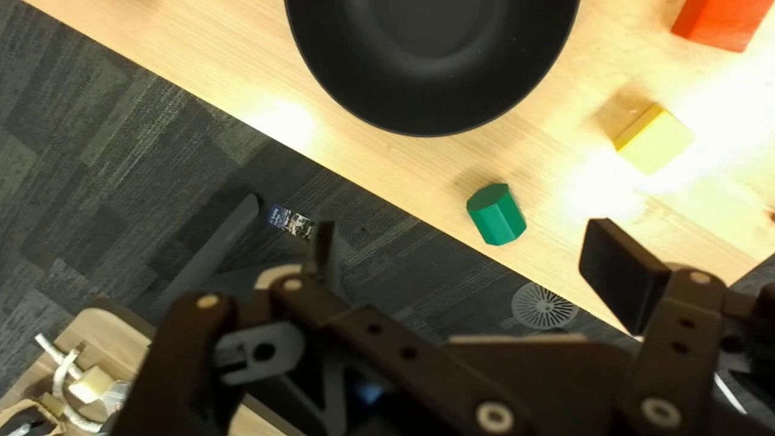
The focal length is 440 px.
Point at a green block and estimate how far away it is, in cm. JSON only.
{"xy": [493, 209], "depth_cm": 34.8}
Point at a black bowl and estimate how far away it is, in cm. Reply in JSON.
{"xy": [426, 64], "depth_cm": 33.2}
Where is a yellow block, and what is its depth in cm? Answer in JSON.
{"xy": [655, 138], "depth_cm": 30.8}
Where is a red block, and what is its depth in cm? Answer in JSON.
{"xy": [719, 23], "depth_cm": 27.3}
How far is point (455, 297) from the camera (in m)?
1.55
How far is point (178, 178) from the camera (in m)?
1.47
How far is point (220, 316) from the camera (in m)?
0.10
